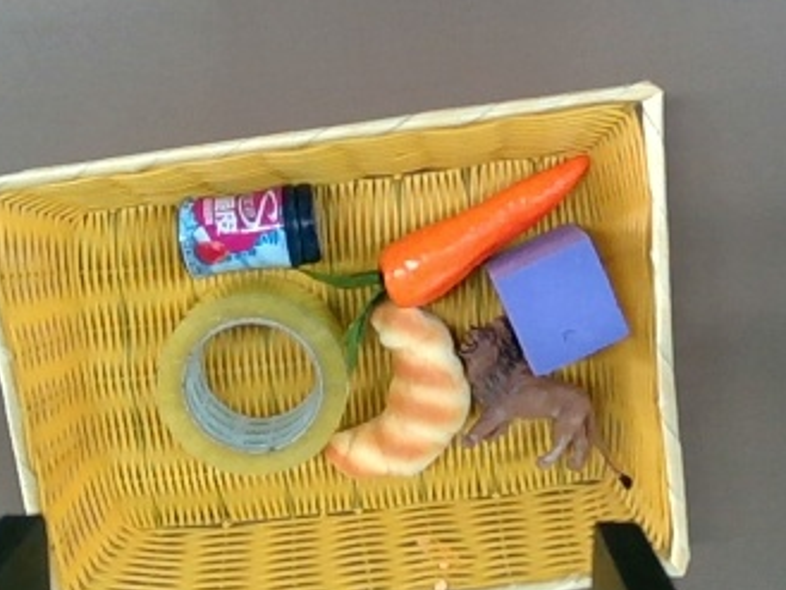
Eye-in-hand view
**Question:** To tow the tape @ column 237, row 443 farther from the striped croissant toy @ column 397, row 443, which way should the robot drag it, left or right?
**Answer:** left

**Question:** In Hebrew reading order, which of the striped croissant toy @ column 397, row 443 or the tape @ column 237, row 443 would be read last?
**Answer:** the tape

